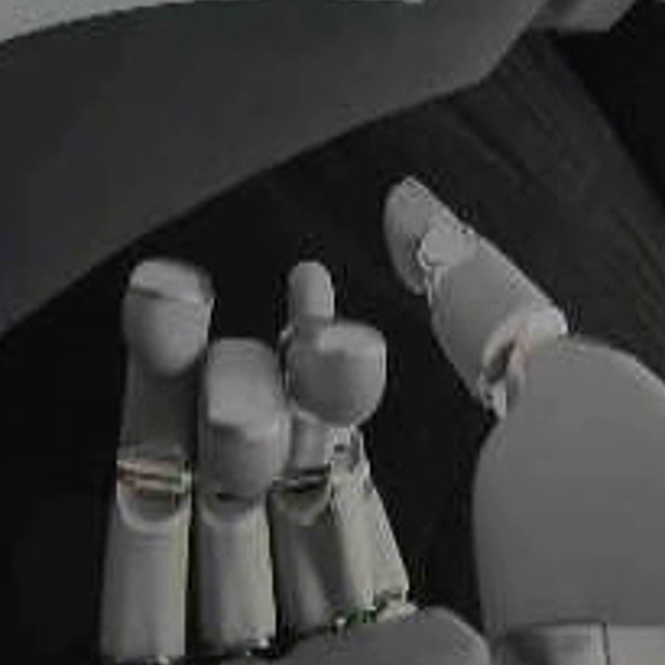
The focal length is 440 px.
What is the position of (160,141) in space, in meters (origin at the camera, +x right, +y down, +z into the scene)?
(-0.100, -0.087, 0.237)

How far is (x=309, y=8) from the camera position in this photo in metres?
0.248

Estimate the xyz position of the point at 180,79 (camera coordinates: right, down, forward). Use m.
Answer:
(-0.082, -0.105, 0.212)

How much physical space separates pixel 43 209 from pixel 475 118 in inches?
72.41

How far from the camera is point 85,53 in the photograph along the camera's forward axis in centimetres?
15.4

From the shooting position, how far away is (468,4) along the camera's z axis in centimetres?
41.8

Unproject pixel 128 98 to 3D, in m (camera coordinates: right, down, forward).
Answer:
(-0.101, -0.089, 0.192)

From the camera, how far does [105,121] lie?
19.1 cm

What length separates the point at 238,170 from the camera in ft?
1.085

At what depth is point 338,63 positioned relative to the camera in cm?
32.8

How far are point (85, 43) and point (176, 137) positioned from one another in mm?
96

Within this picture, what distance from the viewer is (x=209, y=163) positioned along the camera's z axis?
297 mm

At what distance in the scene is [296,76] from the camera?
0.978 feet

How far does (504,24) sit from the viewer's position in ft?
1.829
